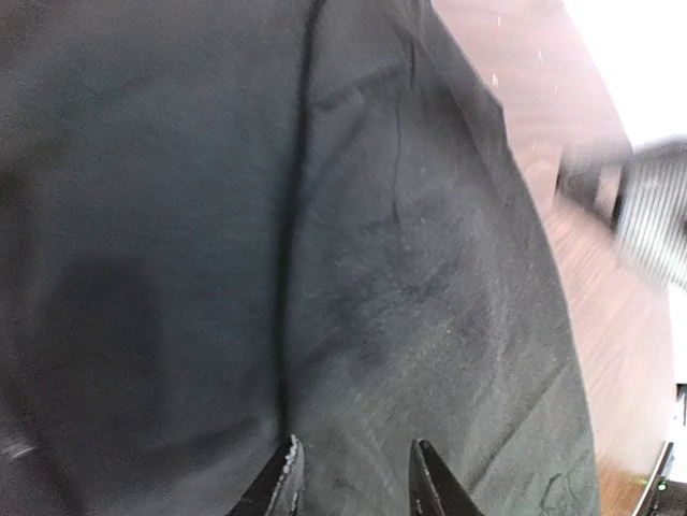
The surface at (359,420) and the surface at (503,375): which one is nearer to the camera?
Answer:
The surface at (359,420).
What's the distance to the surface at (225,332) from the camera position?
Answer:
Roughly 11.4 centimetres.
Where along the depth axis is the surface at (243,209), counting from the camera?
Answer:
Roughly 12.3 centimetres.
Which of the two, the surface at (412,91) or the surface at (152,23), is further from the camera?
Answer:
The surface at (412,91).
How much distance separates the camera from the surface at (368,22)?
Answer:
Roughly 15.5 centimetres.
Let me check the distance from the surface at (368,22) to the surface at (412,91).
Answer:
Roughly 4.4 centimetres.
